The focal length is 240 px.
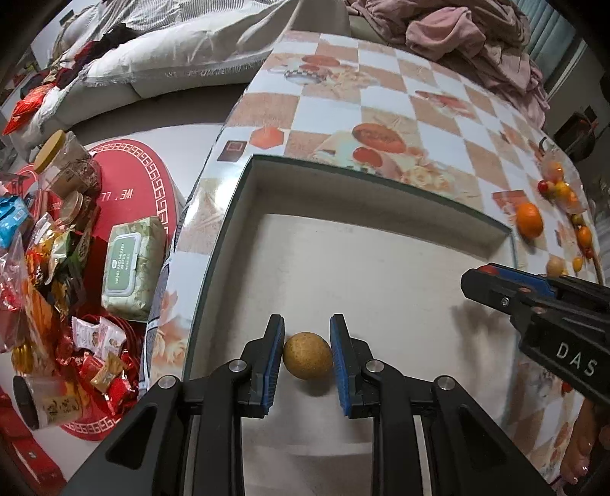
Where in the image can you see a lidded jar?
(65, 160)

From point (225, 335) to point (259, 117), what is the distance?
7.54 inches

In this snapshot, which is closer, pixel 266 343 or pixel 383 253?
pixel 266 343

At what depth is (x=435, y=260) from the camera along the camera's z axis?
156 millimetres

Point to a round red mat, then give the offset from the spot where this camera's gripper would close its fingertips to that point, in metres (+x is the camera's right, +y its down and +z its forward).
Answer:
(153, 183), offset (-0.311, -0.189, 0.251)

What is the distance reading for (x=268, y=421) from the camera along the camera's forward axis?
116 millimetres

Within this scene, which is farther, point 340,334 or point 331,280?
point 331,280

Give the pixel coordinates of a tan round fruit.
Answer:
[307, 356]

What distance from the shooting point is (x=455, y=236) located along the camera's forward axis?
16.3 centimetres

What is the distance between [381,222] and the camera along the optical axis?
6.36 inches

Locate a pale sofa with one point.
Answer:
(179, 65)

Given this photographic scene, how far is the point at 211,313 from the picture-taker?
0.409ft

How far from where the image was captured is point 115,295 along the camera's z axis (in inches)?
9.99

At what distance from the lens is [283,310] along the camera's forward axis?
0.138 metres

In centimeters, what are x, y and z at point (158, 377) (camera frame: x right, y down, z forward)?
(-10.1, 7.9, 12.1)

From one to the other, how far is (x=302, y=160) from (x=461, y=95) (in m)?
0.350

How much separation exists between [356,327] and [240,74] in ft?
3.245

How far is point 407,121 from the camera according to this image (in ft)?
0.675

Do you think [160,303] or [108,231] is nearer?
[160,303]

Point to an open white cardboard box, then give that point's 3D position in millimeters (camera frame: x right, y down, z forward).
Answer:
(244,229), at (-42, -21, 153)

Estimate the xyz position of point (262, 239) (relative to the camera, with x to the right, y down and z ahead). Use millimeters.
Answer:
(-30, -14, 152)

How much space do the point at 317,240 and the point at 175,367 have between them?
0.419 feet
